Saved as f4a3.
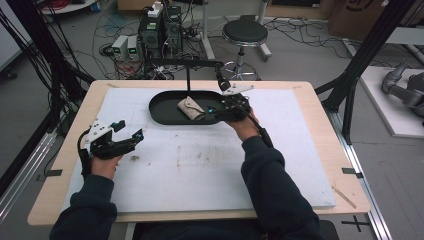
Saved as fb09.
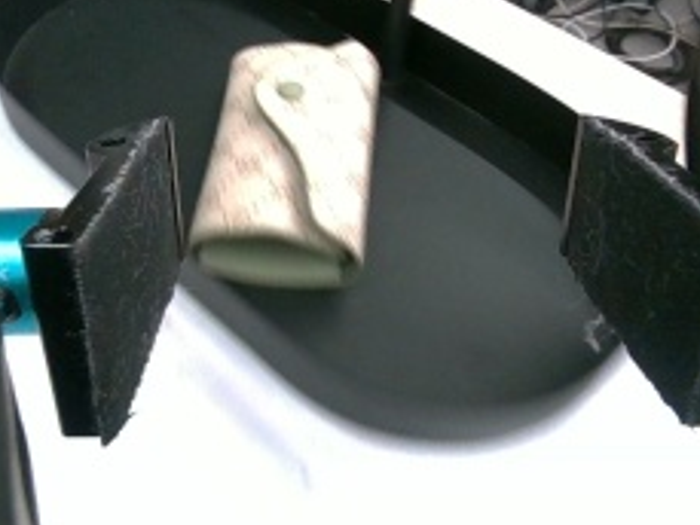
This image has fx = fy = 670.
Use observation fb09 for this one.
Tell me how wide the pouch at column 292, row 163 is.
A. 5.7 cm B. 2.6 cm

A

